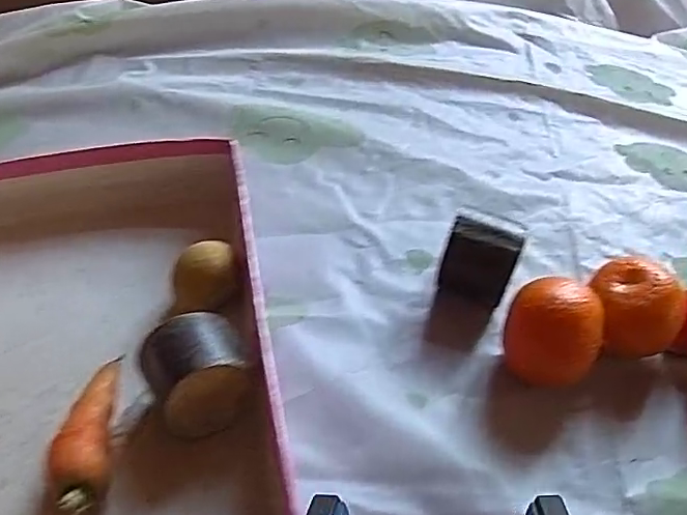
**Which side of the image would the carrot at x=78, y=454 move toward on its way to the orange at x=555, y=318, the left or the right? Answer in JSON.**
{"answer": "right"}

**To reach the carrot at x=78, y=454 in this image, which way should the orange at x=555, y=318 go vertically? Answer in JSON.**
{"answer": "down"}

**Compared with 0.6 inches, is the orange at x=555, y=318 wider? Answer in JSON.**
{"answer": true}

